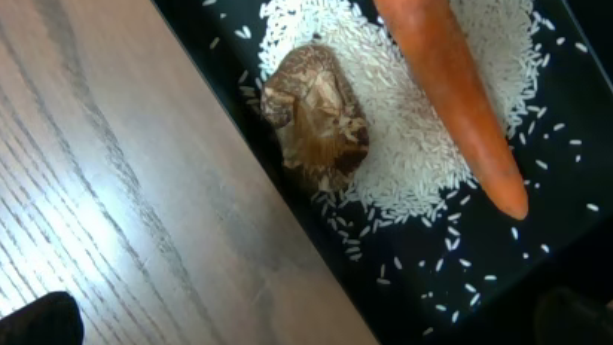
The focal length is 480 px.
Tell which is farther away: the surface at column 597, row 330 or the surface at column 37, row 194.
The surface at column 37, row 194.
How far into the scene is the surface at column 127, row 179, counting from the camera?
22.7 cm.
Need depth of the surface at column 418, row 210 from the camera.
24.3 cm.
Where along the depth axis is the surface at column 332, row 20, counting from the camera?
22.6 cm.
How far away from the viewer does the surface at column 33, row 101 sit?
21.8 cm.
